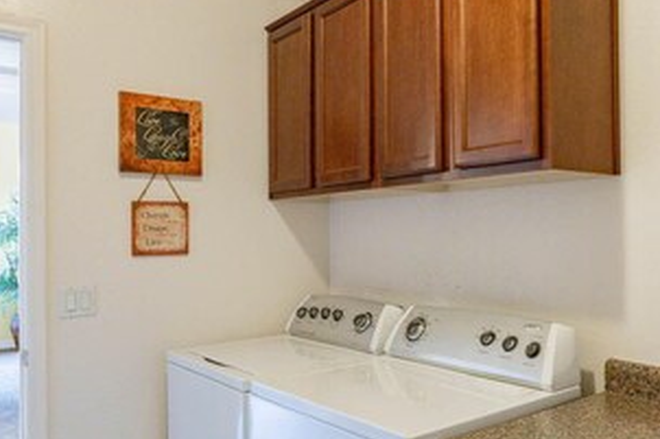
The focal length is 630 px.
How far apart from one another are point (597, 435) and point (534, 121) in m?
0.75

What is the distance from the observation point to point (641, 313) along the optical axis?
1.57 meters

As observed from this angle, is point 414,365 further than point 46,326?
No

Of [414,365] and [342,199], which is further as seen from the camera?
[342,199]

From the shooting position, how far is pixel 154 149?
257 cm

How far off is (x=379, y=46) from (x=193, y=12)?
3.01 ft

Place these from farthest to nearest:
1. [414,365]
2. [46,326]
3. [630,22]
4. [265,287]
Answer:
[265,287], [46,326], [414,365], [630,22]

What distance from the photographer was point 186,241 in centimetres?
264

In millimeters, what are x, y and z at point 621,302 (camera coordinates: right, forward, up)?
(808, 1627, -230)

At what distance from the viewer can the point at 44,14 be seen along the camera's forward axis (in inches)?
94.9

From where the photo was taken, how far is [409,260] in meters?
2.44

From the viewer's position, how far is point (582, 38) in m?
1.56

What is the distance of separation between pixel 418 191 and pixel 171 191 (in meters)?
0.98

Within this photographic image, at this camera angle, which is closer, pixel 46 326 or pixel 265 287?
pixel 46 326

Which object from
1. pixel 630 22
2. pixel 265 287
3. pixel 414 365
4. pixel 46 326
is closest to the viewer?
pixel 630 22

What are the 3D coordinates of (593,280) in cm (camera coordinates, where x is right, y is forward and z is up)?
(76, 171, -18)

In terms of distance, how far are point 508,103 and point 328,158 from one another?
0.92 m

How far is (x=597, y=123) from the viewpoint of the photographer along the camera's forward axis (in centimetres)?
159

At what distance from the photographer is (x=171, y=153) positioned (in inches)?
102

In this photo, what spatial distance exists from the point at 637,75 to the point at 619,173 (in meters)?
0.27

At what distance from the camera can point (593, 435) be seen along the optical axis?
4.28ft

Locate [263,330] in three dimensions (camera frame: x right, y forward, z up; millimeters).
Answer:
(-260, 2803, -478)

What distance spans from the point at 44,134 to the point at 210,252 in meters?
0.71
